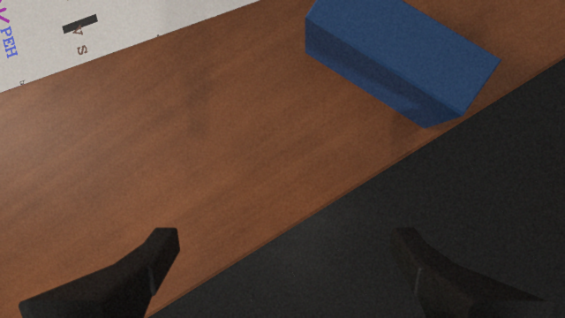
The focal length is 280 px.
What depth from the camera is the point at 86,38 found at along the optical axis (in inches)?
6.38

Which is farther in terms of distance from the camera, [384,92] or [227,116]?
[227,116]

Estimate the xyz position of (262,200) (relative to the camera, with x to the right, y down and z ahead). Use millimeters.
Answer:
(-11, 22, 151)

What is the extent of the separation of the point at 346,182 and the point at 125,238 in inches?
4.92

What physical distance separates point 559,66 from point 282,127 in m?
1.272

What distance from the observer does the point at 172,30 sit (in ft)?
0.518

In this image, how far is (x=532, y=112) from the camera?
3.144 ft

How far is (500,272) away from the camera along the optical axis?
950 millimetres

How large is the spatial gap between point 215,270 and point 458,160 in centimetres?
104.6

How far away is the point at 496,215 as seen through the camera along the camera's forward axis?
0.957 meters

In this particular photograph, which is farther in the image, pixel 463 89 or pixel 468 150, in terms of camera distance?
pixel 468 150

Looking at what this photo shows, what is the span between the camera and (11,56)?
16.6cm

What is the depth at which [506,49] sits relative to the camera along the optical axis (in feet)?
0.468

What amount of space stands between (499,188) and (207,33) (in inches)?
44.60

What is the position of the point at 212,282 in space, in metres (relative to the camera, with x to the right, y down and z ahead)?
(-0.257, 0.452, 1.032)

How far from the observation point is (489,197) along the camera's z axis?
0.961m

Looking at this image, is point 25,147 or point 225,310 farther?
point 225,310

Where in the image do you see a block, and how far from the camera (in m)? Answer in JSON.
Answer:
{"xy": [399, 56], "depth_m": 0.110}
